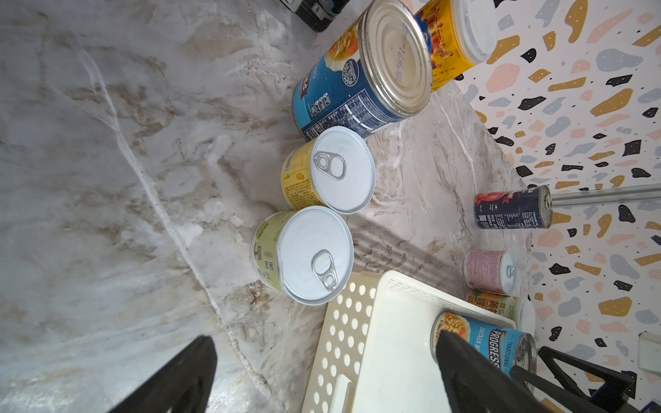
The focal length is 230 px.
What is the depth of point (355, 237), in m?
0.293
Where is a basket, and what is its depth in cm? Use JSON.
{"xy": [349, 370], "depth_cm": 19.5}
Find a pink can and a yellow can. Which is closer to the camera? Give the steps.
Pink can: at (490, 267), depth ≈ 41.5 cm
Yellow can: at (458, 23), depth ≈ 18.6 cm
Comparison: 18.6 < 41.5
Closer to the camera: yellow can
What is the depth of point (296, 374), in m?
0.238
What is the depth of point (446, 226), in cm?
42.0
